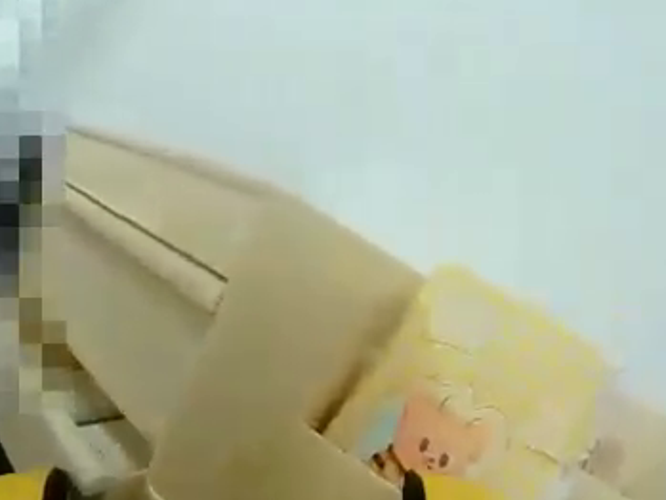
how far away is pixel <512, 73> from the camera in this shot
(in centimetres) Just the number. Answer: 27.5
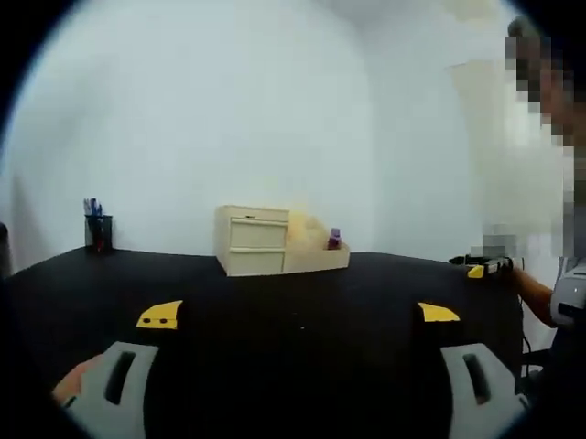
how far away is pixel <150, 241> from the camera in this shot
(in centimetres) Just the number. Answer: 44.6
